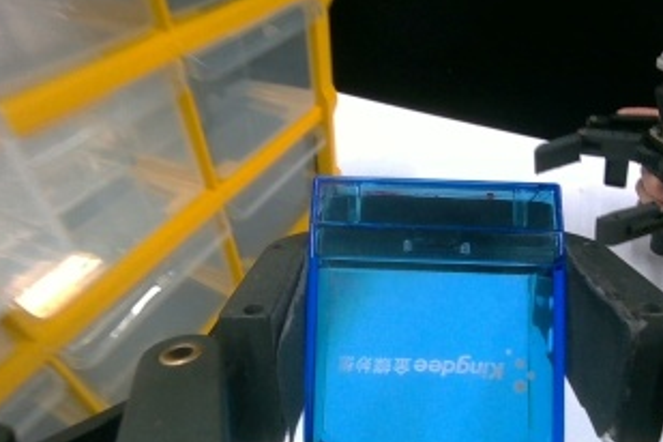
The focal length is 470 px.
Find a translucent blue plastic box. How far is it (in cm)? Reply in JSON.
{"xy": [438, 269], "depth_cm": 7.7}
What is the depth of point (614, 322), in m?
0.067
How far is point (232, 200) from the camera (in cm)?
29.8
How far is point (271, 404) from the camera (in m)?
0.069
